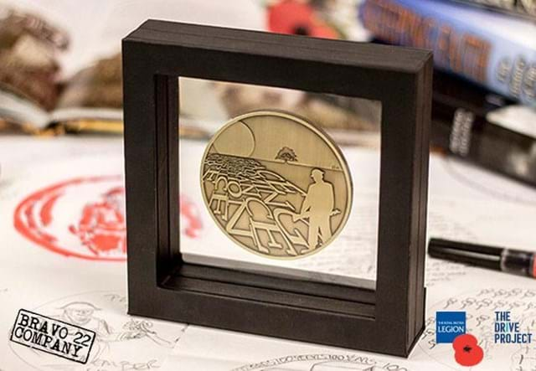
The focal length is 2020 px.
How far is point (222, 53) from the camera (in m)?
0.667
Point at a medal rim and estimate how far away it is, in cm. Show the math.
Position in the image: (322, 136)
Opposite edges: (221, 126), (345, 224)
Apparent size = sqrt((345 - 221)^2 + (224 - 126)^2) = 158 px
Physical size: about 5.2 cm
Distance from the camera = focal length * physical size / apparent size = 2020 * 5.2 / 158 = 66.5 cm
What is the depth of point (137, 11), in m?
0.913
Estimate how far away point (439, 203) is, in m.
0.813
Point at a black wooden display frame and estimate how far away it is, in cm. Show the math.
Position in the image: (260, 291)
Opposite edges: (145, 23), (409, 352)
Apparent size = sqrt((409 - 145)^2 + (352 - 23)^2) = 422 px
Physical size: about 14.2 cm
Distance from the camera = focal length * physical size / apparent size = 2020 * 14.2 / 422 = 68.0 cm
